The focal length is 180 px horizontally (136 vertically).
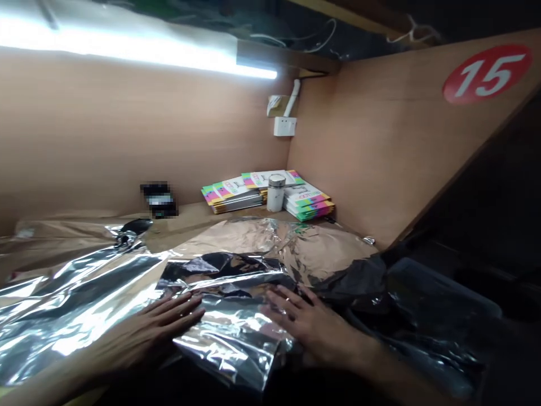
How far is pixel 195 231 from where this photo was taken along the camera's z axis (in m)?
0.605

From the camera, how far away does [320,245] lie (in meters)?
0.561

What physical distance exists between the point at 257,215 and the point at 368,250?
0.417m

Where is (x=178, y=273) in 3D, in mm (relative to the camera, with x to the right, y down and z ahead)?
(-217, 223, 428)

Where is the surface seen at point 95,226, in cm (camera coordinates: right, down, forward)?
(-52.6, 9.3, 55.2)

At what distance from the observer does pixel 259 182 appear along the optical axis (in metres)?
0.695

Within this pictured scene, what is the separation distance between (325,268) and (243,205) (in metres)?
0.421

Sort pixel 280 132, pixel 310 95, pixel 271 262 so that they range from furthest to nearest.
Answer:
pixel 280 132 > pixel 310 95 > pixel 271 262

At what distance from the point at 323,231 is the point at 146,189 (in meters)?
0.639

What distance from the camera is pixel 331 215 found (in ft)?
2.254

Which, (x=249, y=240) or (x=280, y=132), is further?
(x=280, y=132)

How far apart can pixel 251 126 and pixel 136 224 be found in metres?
0.616

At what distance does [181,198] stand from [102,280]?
39.6cm

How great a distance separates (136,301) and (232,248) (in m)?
0.248

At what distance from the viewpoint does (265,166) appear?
804mm

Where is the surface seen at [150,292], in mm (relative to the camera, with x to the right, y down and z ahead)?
(-270, 267, 411)

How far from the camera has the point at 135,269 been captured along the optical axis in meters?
0.456

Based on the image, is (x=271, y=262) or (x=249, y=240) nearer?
(x=271, y=262)

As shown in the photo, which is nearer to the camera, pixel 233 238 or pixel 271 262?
pixel 271 262

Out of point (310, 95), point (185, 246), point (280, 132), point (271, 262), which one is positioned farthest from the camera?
point (280, 132)

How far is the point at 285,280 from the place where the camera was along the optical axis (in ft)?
1.395

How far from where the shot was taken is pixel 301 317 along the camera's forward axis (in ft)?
1.079

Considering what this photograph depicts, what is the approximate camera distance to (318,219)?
68.7 centimetres
